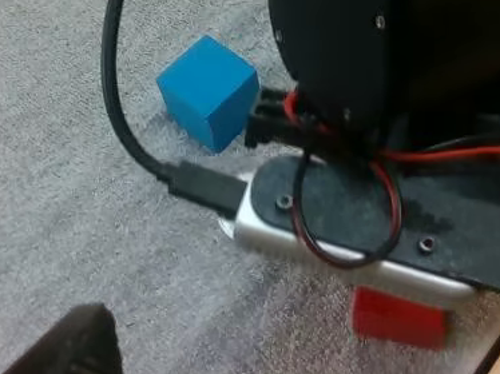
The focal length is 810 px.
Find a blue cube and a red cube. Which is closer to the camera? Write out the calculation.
Blue cube: at (207, 91), depth ≈ 42.0 cm
Red cube: at (400, 317), depth ≈ 34.9 cm
Comparison: 34.9 < 42.0
Answer: red cube
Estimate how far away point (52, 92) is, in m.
0.481
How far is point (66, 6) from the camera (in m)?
0.516
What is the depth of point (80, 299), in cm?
41.2
